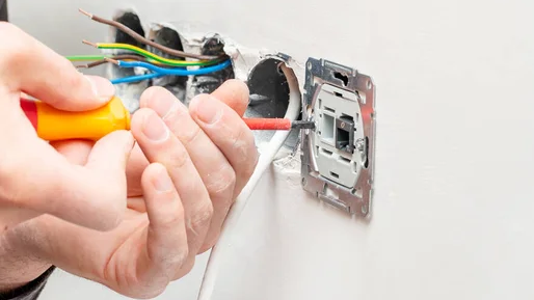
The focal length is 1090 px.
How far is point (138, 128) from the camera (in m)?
0.519
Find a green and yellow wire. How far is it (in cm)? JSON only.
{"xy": [152, 55], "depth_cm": 71.6}
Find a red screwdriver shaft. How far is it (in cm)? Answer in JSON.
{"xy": [276, 125], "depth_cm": 59.5}
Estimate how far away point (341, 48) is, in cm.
59.8
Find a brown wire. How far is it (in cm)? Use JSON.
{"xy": [147, 41], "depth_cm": 70.6}
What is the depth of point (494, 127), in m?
0.524
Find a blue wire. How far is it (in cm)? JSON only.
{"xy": [165, 71], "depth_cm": 69.8}
